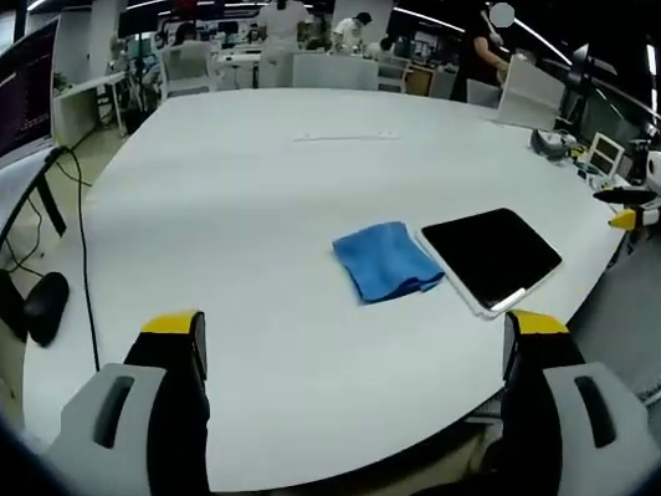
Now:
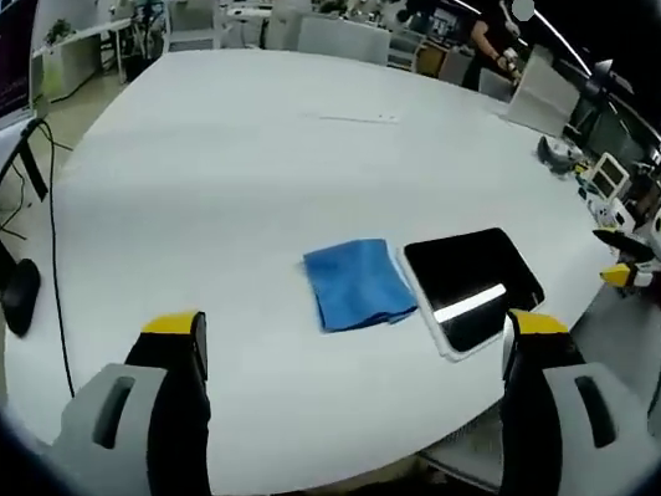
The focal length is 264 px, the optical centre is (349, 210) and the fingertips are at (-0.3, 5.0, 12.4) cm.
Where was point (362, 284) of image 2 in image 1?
[389, 260]
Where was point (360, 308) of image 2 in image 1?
[392, 279]
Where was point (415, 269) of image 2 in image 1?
[435, 246]
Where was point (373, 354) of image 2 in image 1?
[410, 320]
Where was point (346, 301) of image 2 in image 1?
[377, 275]
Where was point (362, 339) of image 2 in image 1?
[397, 309]
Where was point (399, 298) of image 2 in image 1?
[426, 267]
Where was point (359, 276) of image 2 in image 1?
[384, 254]
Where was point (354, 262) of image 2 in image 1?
[377, 244]
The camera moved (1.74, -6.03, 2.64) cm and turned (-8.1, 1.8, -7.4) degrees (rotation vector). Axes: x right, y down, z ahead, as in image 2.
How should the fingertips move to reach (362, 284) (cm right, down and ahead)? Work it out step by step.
In image 1: (389, 260)
Lens distortion: small
Without the rotation = (389, 260) rotated by (8.1, -1.8, 7.4) degrees = (376, 226)
Shift in y = 226 - 284 = -58 px
Pixels from centre = 226 - 210 = 16 px
Depth = (focal length * move down - pixels from centre * move ahead) / shift = (264 * (-6.03) - 16 * 2.64) / (-58) = (-1591.92 - 42.24) / (-58) = -1634.16 / (-58) = 28.2 cm
Right of the camera: about 1.5 cm
Down from the camera: about 8.1 cm
Offset = (right, down, depth) - fingertips = (1.5, 8.1, 28.2) - (-0.3, 5.0, 12.4) = (1.8, 3.1, 15.8) cm
Between the fingers? no
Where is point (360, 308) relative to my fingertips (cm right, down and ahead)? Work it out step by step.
In image 1: (392, 279)
Lens distortion: small
Without the rotation = (392, 279) rotated by (8.1, -1.8, 7.4) degrees = (376, 244)
Shift in y = 244 - 308 = -64 px
Pixels from centre = 244 - 210 = 34 px
Depth = (focal length * move down - pixels from centre * move ahead) / shift = (264 * (-6.03) - 34 * 2.64) / (-64) = (-1591.92 - 89.76) / (-64) = -1681.68 / (-64) = 26.3 cm
Right of the camera: about 1.2 cm
Down from the camera: about 10.2 cm
Offset = (right, down, depth) - fingertips = (1.2, 10.2, 26.3) - (-0.3, 5.0, 12.4) = (1.5, 5.2, 13.9) cm
Between the fingers? no
